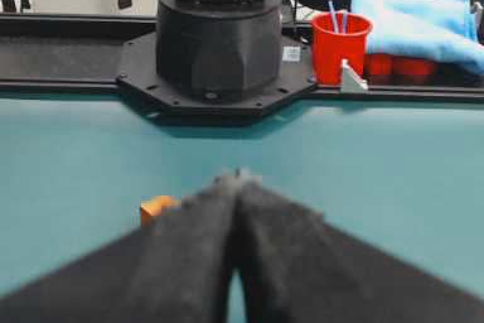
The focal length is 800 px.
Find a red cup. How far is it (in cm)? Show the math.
Location: (338, 47)
Edges: (313, 49), (364, 49)
Apparent size = 364 − 313 = 51 px
Physical size ≈ 5.2 cm
Depth = focal length × physical size ÷ apparent size = 800 × 5.2 ÷ 51 = 81.6 cm
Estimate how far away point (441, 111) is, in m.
0.799
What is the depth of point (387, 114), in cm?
79.1
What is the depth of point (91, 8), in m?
1.368
